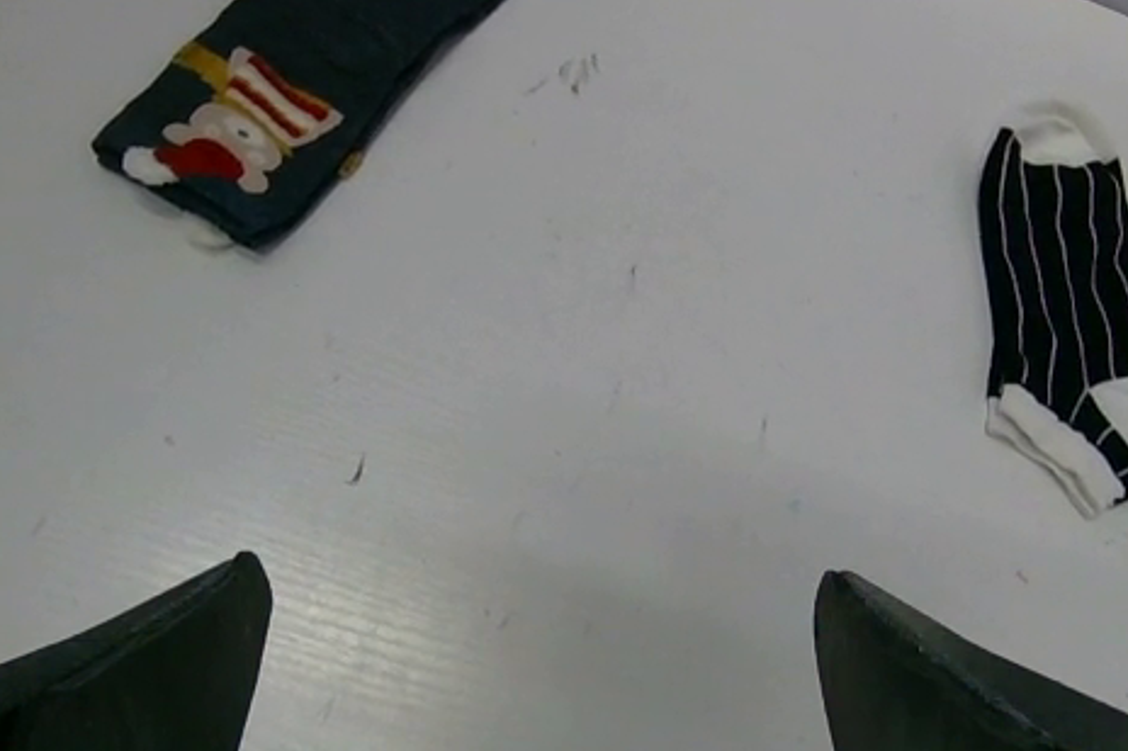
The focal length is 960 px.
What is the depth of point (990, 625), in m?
0.391
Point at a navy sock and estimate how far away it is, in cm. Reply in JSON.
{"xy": [326, 57], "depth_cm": 40.1}
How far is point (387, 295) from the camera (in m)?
0.385
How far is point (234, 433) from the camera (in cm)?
35.6
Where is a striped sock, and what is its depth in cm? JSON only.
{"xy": [1073, 319], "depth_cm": 43.7}
